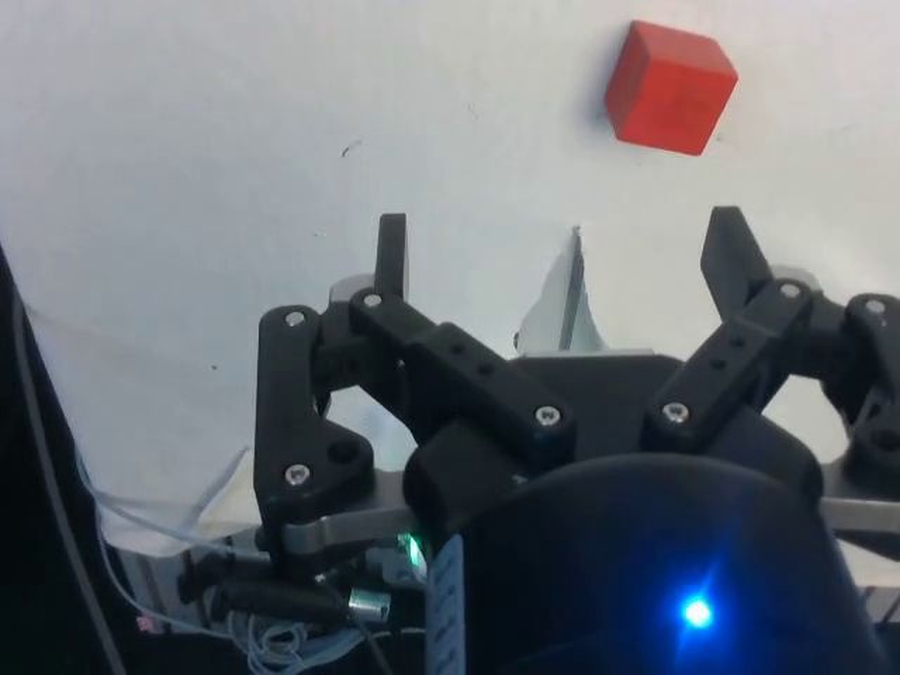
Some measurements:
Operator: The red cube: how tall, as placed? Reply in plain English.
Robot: Its top is 5.1 centimetres up.
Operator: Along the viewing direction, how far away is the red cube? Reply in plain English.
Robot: That's 44.9 centimetres.
